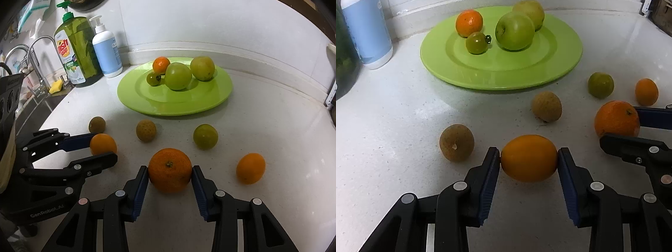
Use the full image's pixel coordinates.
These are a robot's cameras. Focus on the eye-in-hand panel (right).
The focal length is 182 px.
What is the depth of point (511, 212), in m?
0.112
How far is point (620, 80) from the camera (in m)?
0.221
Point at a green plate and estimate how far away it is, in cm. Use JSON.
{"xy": [500, 73], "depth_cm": 18.8}
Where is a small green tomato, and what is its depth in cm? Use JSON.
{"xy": [477, 42], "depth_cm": 20.4}
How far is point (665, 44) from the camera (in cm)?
35.5
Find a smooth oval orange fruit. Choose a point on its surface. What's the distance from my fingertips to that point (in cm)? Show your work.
Where the fingertips would meet: at (527, 152), depth ~ 13.1 cm
Smooth oval orange fruit: at (528, 158), depth ~ 10.5 cm
Ahead = object depth - fingertip depth = 10.5 - 13.1 = -2.6 cm
Right of the fingertips ~ 0.1 cm
Down from the fingertips ~ -0.4 cm
Distance = sqrt(ahead**2 + right**2 + down**2) = sqrt((-2.6)**2 + 0.1**2 + (-0.4)**2) = 2.6 cm
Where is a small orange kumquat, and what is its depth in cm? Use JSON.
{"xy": [646, 92], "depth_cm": 17.8}
